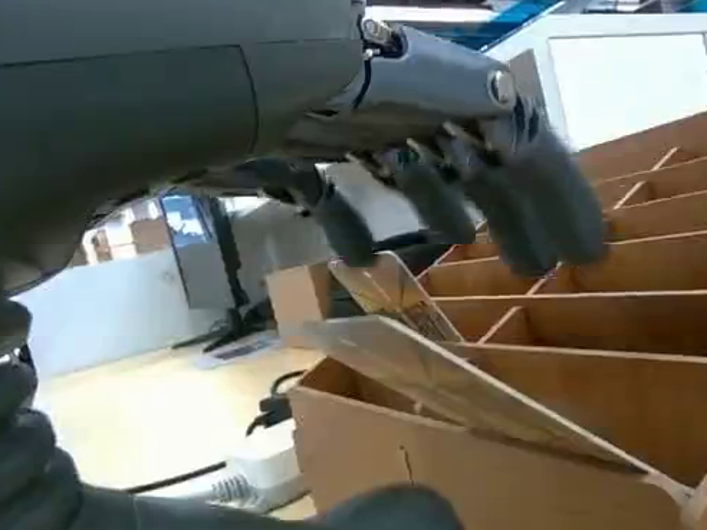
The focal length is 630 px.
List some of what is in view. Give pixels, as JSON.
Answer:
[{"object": "card", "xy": [461, 377]}]

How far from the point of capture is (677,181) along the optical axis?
0.198 m

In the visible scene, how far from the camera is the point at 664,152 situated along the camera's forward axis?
0.732 ft

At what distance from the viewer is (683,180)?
19.7cm

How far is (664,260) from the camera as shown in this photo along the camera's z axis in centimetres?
16.1

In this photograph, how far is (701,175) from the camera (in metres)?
0.190
